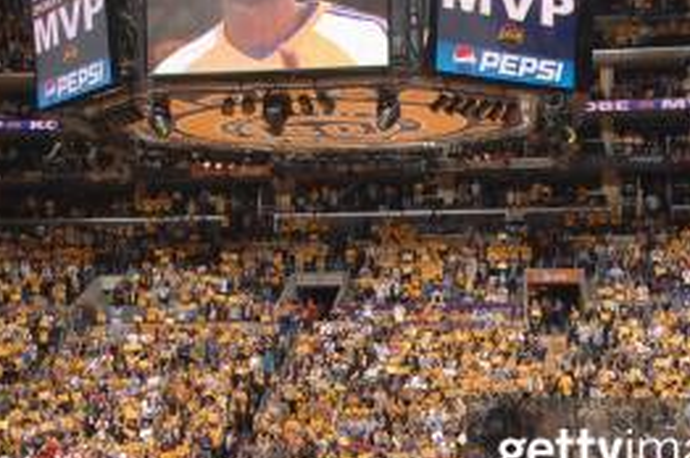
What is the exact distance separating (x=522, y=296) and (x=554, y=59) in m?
21.3

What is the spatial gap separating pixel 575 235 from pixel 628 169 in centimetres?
304

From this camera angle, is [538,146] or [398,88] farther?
[538,146]

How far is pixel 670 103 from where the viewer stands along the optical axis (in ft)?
150

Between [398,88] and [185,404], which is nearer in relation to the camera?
[398,88]

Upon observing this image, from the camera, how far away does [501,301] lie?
132 feet

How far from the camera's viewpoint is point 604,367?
1397 inches

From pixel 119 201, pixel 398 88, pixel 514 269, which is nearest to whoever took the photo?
pixel 398 88

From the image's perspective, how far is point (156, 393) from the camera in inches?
1438

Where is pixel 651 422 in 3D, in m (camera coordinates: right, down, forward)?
(5.20, 3.28, 23.35)

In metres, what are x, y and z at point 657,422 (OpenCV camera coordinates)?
(5.28, 3.28, 23.32)

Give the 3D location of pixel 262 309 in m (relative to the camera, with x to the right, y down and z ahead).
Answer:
(-2.47, 2.40, 41.05)

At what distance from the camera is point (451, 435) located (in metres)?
32.6

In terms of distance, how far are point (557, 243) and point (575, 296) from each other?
1.78 meters

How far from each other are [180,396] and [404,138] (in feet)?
44.1

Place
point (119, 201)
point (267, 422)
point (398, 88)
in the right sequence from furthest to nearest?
1. point (119, 201)
2. point (267, 422)
3. point (398, 88)

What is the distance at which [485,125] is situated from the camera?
23.4 meters

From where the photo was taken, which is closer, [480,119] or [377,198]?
[480,119]

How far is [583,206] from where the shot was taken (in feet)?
153

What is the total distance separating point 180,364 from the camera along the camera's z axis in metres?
38.1

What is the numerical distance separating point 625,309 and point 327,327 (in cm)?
840

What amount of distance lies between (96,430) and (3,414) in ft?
12.8

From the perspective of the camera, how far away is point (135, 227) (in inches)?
1911
